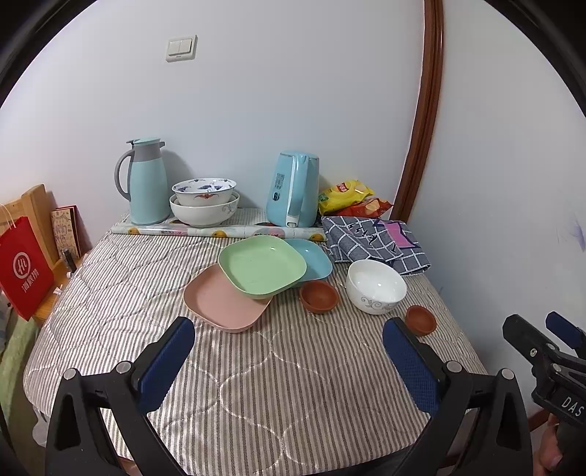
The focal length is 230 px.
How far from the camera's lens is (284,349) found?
324mm

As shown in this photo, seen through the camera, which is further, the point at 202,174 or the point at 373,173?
the point at 373,173

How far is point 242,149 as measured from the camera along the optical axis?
0.618m

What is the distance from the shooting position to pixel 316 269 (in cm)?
48.2

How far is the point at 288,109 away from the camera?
0.568 m

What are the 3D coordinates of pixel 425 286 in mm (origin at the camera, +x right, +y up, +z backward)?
(350, -81, -501)

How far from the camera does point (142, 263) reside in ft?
1.396

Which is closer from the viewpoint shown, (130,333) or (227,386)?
(227,386)

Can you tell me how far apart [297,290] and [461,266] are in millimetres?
496

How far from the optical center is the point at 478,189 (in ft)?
1.430

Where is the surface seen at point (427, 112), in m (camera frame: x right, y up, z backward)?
(0.476, 0.491, -0.554)

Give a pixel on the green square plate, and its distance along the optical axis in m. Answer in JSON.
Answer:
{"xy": [262, 266], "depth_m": 0.425}

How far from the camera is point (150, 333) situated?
0.983ft

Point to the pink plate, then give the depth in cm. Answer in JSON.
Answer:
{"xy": [223, 304], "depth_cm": 37.5}

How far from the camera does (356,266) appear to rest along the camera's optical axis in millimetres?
438

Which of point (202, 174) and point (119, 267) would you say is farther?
point (202, 174)

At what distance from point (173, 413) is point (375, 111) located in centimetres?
88.9

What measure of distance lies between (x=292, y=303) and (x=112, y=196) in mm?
730

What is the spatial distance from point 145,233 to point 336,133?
0.630 metres
